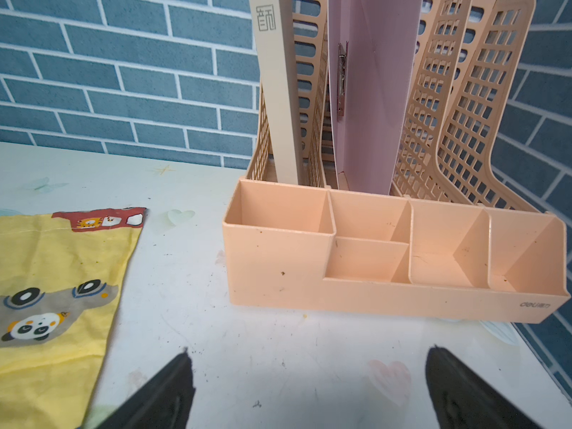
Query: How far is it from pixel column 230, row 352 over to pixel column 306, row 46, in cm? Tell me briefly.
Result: About 42.7 cm, straight-line.
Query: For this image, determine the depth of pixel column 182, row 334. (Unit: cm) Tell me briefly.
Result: Approximately 21.0 cm.
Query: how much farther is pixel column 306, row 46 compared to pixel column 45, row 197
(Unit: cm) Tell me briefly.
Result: Something like 5.5 cm.
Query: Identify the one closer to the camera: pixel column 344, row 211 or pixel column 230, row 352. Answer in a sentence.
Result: That's pixel column 230, row 352.
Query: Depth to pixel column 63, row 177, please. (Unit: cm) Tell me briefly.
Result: Somewhere near 39.3 cm.
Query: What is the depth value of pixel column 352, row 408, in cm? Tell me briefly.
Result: Depth: 17.4 cm.
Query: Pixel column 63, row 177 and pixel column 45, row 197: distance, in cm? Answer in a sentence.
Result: The distance is about 5.5 cm.
